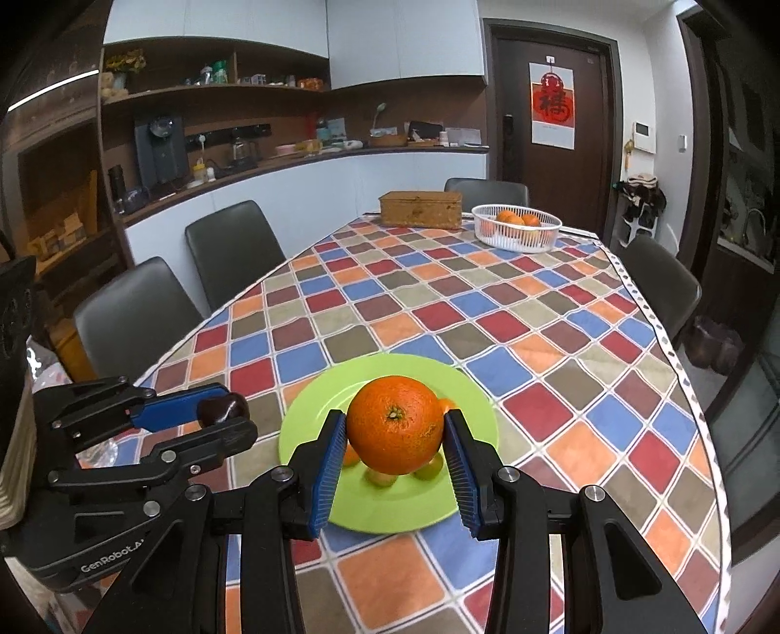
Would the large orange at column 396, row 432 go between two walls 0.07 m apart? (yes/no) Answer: Yes.
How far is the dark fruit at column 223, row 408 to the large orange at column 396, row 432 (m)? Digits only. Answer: 0.088
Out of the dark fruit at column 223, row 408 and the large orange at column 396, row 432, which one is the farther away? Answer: dark fruit
